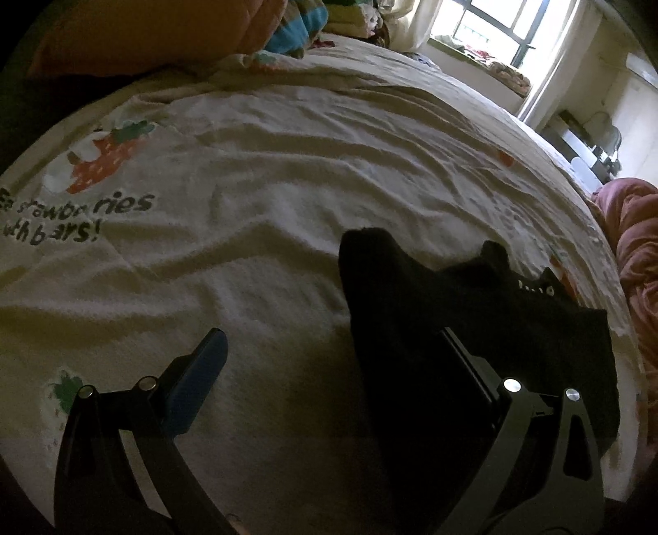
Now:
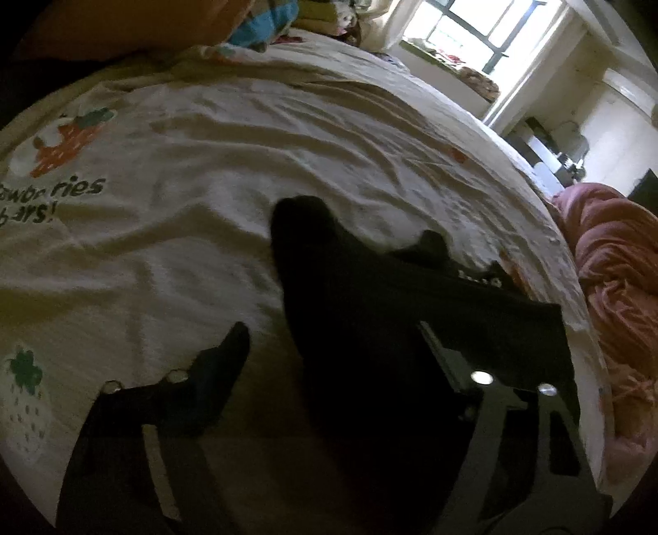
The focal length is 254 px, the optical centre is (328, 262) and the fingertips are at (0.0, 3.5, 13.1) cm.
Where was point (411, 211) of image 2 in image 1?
[471, 221]
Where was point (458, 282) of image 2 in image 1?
[519, 295]
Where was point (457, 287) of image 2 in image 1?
[518, 299]
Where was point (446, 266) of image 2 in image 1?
[506, 277]
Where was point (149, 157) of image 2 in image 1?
[200, 171]
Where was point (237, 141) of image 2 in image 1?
[292, 153]
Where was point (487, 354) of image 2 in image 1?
[538, 365]
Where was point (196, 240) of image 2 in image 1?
[263, 260]
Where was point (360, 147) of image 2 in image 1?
[414, 154]
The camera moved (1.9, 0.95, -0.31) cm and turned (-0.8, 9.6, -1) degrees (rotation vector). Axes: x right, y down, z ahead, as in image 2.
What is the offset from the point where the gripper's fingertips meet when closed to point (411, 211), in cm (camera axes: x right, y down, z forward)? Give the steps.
In image 1: (471, 221)
Lens distortion: too large to triangulate
Depth by eye ~ 24.9 cm
Right of the camera ~ 8.6 cm
Down from the camera ~ -5.2 cm
From the fingertips = (right, down, depth) - fingertips = (8.6, -5.2, 24.9) - (0.0, 3.5, 13.1) = (8.6, -8.7, 11.8) cm
Would closing now pinch that exact spot? no
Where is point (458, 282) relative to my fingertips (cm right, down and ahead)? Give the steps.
In image 1: (519, 295)
Lens distortion: too large to triangulate
Depth by eye ~ 19.1 cm
Right of the camera ~ 10.8 cm
Down from the camera ~ 1.7 cm
From the fingertips = (right, down, depth) - fingertips = (10.8, 1.7, 19.1) - (0.0, 3.5, 13.1) = (10.8, -1.8, 6.0) cm
Would closing now pinch that exact spot? no
